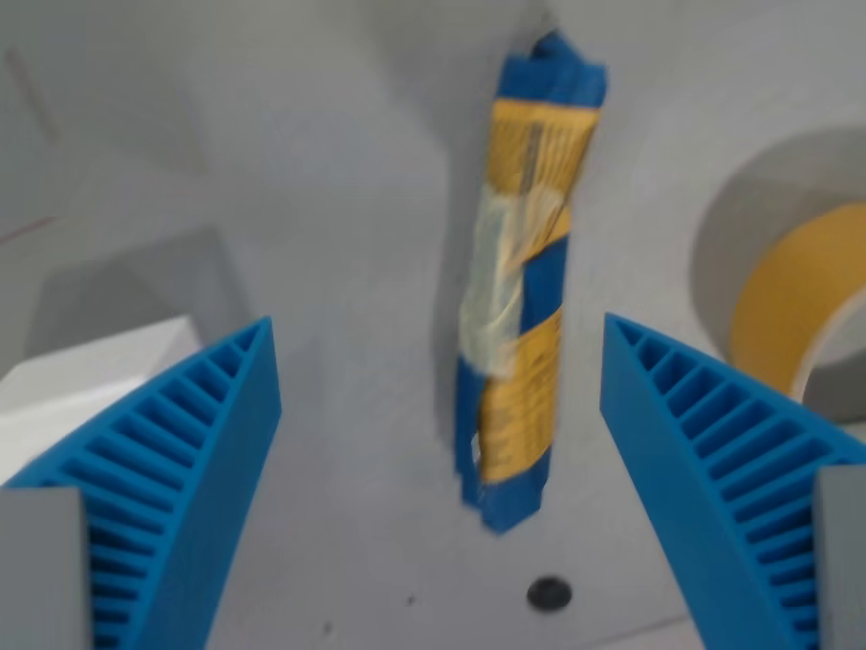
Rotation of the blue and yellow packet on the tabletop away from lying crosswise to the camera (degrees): 88 degrees
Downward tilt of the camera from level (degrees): 68 degrees
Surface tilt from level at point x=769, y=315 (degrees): 90 degrees
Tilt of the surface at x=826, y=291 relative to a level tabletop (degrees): 90 degrees
